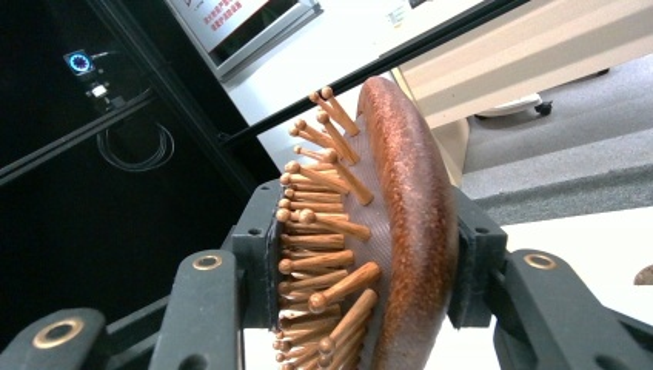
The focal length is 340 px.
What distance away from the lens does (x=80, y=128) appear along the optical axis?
1.118 meters

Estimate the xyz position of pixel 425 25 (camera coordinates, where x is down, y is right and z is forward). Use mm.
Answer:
(-525, 331, 1099)

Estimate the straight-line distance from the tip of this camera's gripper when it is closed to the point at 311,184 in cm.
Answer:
1.5

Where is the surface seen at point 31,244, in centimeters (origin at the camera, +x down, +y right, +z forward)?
(18.3, -89.9, 101.6)

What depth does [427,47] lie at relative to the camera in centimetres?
84.8

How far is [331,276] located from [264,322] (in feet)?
0.068

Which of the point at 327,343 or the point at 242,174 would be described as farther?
the point at 242,174

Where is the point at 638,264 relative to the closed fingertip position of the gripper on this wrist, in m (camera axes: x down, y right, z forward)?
(0.053, 0.224, 0.136)

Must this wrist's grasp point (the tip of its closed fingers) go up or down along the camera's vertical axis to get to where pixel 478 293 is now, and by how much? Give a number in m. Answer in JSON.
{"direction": "down", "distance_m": 0.021}

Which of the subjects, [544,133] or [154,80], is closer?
[154,80]

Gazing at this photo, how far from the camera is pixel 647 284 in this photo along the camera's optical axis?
0.768 feet

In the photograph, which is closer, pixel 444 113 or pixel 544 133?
pixel 444 113

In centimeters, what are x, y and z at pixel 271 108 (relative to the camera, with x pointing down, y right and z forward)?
(-34.3, -24.3, 151.4)

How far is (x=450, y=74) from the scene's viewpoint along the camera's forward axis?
46.40 inches

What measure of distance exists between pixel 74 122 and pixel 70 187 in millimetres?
225

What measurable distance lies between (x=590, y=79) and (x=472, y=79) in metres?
0.855

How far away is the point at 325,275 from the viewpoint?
0.291 ft

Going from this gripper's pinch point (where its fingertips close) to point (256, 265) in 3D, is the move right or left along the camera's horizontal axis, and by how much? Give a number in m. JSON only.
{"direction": "left", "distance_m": 0.026}

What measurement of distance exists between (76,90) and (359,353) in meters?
1.430

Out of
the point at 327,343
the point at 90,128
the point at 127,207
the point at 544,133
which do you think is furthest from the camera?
the point at 544,133

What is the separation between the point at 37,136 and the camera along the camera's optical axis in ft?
3.481

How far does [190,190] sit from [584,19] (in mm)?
1466

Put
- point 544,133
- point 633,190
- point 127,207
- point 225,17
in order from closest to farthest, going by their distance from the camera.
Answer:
point 633,190
point 127,207
point 225,17
point 544,133

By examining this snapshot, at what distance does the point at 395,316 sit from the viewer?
2.73 inches

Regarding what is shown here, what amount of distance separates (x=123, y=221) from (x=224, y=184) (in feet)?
1.382

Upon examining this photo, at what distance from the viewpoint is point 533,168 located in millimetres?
1300

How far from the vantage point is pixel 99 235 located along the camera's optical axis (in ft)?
3.792
